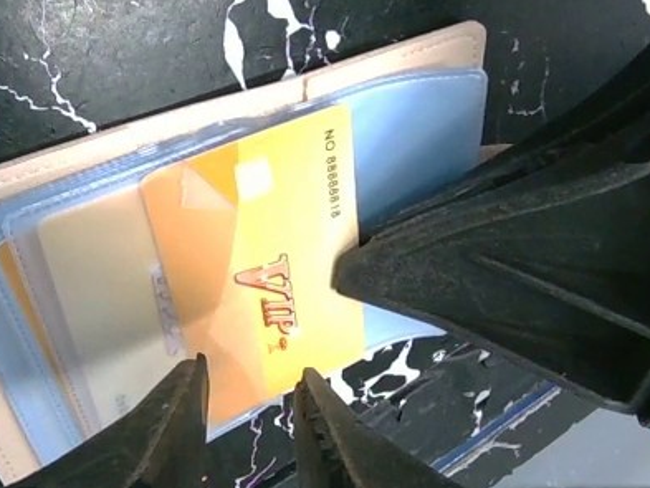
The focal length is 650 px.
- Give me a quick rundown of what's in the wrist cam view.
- A light blue and beige wallet or card holder lies on a black surface with white marble-like veining. A yellow-orange card and a paler card are in view on it. Black gripper parts come in from the right and the bottom of the frame.
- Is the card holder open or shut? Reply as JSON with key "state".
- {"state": "open"}
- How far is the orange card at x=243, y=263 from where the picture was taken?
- 165 mm
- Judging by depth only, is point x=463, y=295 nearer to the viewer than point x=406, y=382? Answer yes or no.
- yes
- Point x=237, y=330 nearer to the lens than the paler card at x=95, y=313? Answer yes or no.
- no
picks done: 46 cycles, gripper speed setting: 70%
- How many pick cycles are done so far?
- 46 cycles
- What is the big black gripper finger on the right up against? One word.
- Card
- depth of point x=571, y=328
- 168 mm
